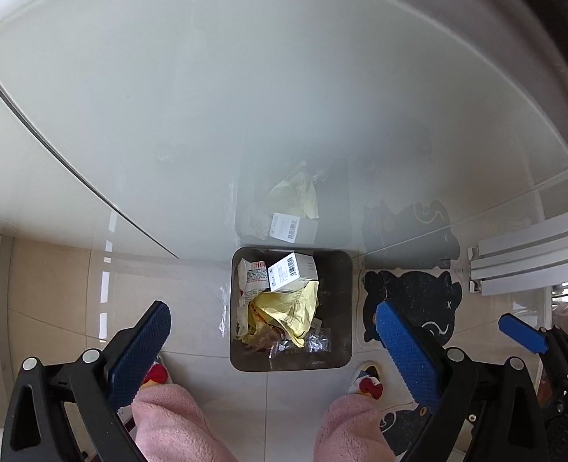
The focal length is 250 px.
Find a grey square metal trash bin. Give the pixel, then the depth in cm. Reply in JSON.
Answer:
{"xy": [291, 310], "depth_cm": 38.1}

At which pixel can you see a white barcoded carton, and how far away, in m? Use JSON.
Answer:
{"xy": [293, 271], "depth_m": 0.398}

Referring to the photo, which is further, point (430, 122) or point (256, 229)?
point (256, 229)

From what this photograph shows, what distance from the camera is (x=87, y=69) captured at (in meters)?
0.062

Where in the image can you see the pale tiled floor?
[52,295]

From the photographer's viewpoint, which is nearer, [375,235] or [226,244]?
[375,235]

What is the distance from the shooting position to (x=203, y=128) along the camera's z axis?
0.114 metres

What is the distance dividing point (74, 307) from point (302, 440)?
2.879 ft

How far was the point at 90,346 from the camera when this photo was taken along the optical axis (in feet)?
1.873

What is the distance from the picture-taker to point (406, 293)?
0.834m

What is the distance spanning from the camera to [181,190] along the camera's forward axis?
0.627 ft

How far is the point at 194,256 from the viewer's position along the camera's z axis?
585 mm

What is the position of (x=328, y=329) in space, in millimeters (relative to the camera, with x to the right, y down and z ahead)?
(86, 188, 456)

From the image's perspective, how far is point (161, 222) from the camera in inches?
11.20

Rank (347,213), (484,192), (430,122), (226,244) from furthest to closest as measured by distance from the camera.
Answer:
(226,244) > (347,213) > (484,192) > (430,122)

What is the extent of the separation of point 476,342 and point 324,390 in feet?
2.688

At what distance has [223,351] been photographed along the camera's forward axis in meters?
0.669

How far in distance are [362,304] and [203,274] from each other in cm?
51.5

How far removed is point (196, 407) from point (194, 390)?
0.158 metres

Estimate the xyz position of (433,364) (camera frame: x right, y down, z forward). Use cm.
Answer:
(5.0, 4.4, 6.5)
